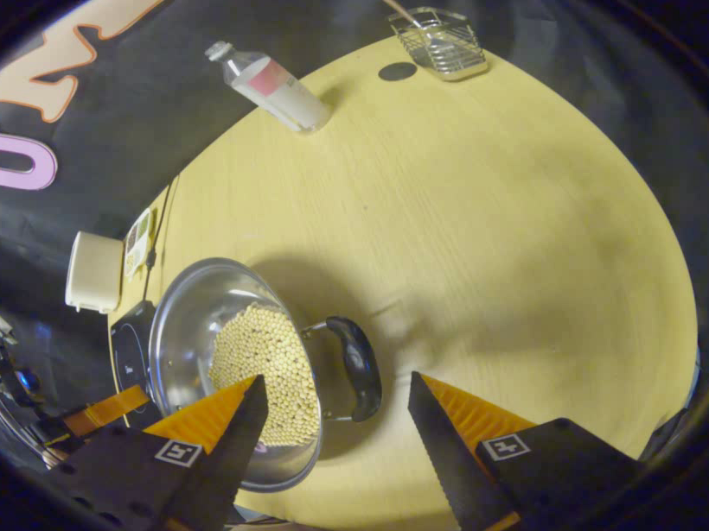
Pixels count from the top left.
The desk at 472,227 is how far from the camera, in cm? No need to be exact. Around 21 cm
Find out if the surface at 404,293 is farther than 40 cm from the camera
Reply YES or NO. NO
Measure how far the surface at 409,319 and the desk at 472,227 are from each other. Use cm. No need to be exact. Around 10 cm
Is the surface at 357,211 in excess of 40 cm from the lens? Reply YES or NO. NO
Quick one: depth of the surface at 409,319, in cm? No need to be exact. Around 22 cm
